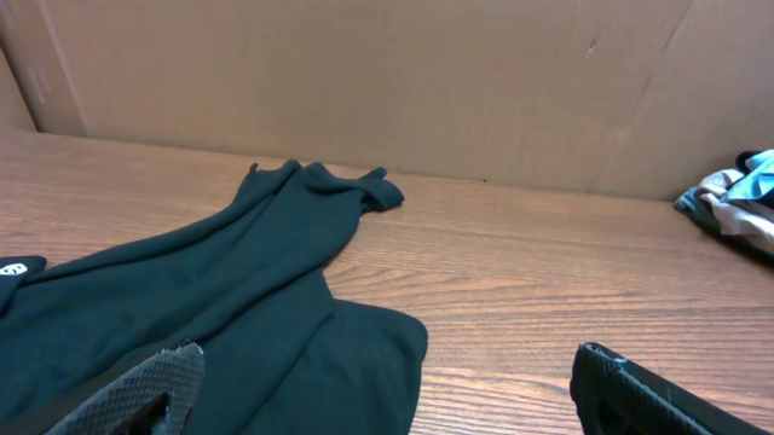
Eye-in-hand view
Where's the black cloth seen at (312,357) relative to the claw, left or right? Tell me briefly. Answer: Should be left.
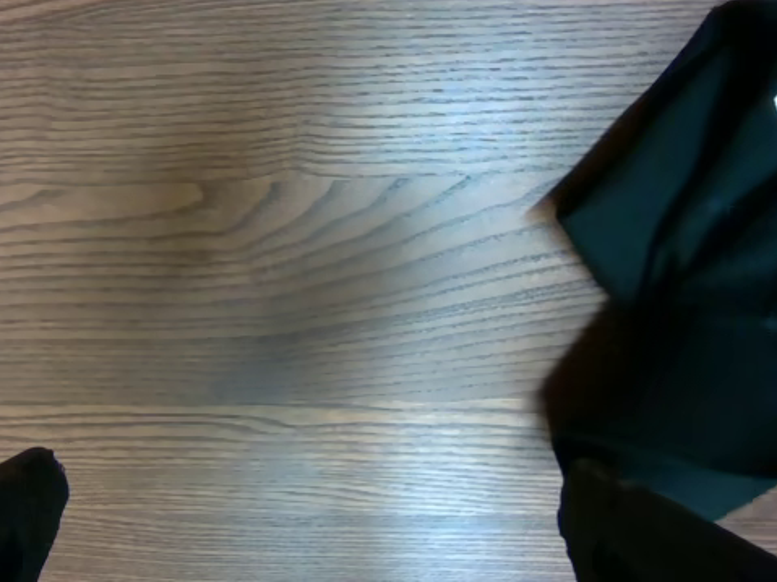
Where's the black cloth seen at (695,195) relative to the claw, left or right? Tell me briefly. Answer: Should be right.
